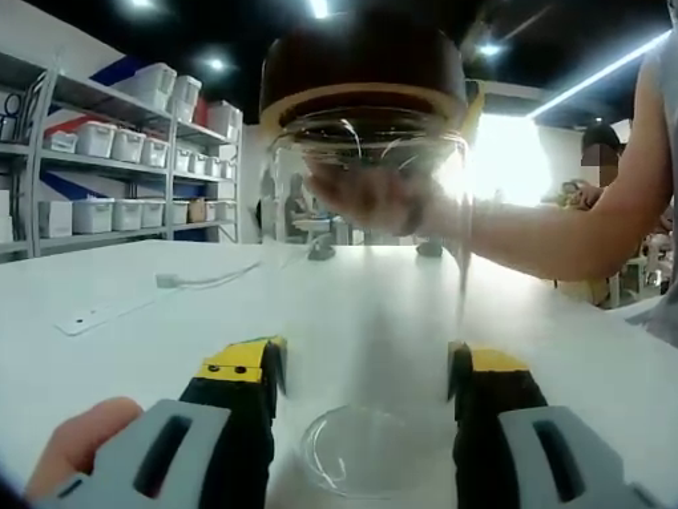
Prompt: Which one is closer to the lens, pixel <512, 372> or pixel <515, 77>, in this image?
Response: pixel <512, 372>

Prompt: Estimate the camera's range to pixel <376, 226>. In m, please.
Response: 0.09

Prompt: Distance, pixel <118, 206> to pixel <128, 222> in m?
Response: 0.15

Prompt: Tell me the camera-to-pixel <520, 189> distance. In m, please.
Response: 3.82

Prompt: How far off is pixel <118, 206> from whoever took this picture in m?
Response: 1.63

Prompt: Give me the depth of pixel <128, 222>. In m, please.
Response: 1.72

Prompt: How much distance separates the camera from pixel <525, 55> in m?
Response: 2.29

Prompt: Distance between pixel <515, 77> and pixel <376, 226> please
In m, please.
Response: 4.55

